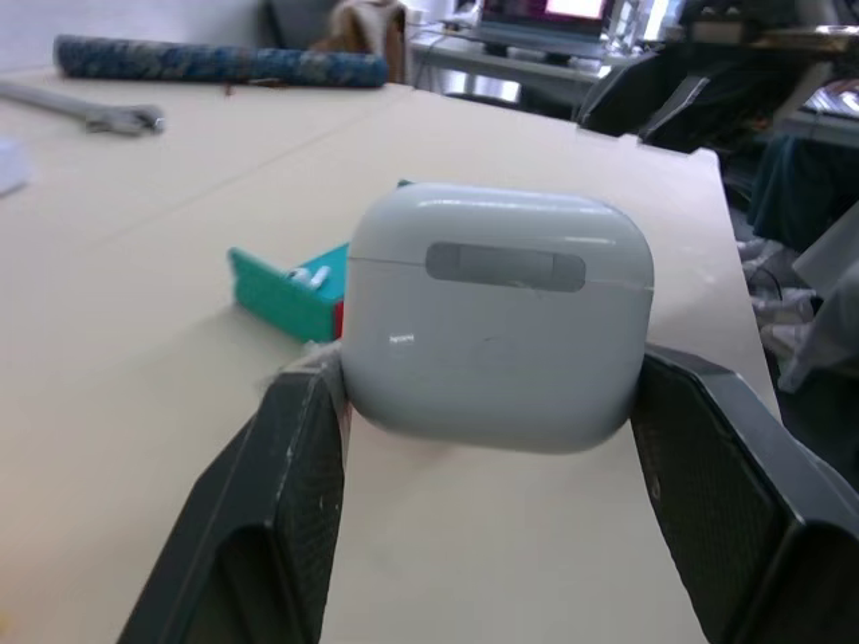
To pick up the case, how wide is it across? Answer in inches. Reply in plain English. Approximately 2.0 inches.
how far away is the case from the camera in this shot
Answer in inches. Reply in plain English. Around 3.4 inches.
